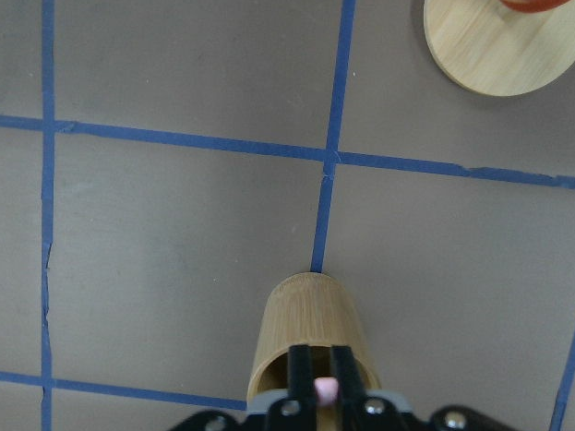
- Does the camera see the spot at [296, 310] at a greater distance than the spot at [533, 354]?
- No
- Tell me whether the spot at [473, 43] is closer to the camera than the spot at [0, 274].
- Yes
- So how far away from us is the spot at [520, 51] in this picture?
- The camera is 32.4cm from the spot at [520, 51].
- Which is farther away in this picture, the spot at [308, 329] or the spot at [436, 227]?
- That's the spot at [436, 227].
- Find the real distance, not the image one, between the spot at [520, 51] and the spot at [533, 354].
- Close to 26.0cm.
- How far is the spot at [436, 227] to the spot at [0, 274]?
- I get 38.8cm.
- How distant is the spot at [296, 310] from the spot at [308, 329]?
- Straight line: 3.2cm.
